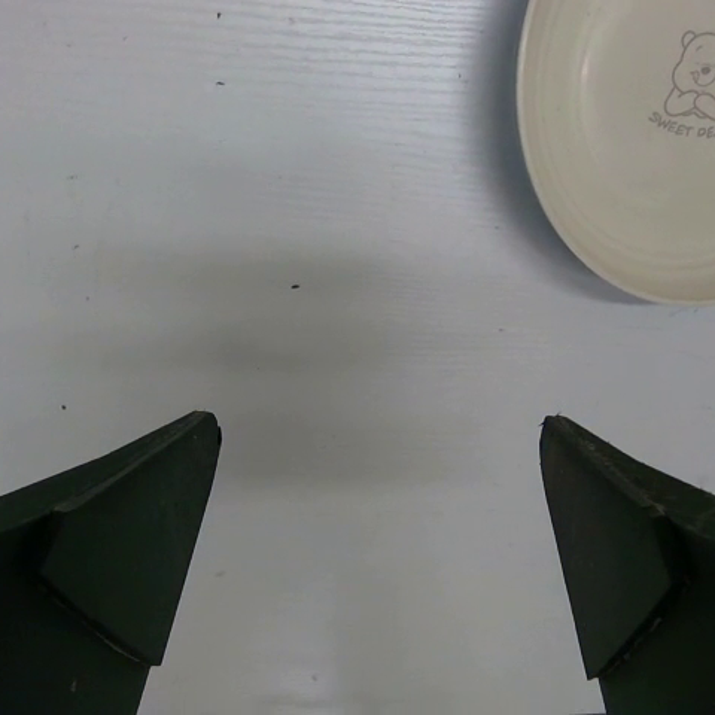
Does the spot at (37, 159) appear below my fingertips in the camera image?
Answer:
No.
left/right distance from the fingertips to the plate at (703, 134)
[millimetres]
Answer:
Just about 149 millimetres right.
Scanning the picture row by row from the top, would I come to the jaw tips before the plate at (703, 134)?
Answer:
No.
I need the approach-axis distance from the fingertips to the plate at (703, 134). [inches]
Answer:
Approx. 7.0 inches.
